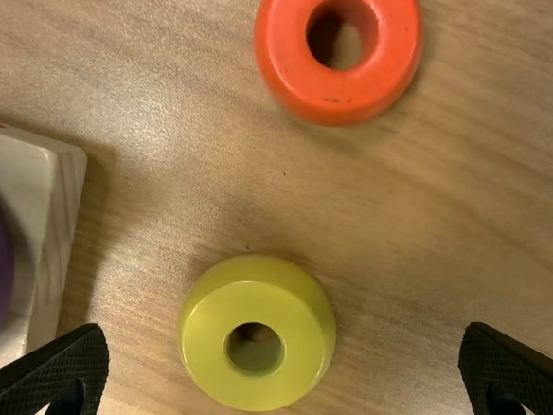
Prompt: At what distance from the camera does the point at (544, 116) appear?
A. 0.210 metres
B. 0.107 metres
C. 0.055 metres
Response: B

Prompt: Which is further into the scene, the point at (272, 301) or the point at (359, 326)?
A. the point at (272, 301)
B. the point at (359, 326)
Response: B

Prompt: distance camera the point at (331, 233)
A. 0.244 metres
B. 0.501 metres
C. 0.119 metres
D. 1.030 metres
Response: C

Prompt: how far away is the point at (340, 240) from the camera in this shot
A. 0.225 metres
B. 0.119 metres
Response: B

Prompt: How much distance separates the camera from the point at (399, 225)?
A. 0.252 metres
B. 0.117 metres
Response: B

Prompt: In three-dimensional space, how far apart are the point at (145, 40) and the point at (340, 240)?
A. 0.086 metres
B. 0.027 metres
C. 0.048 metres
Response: A

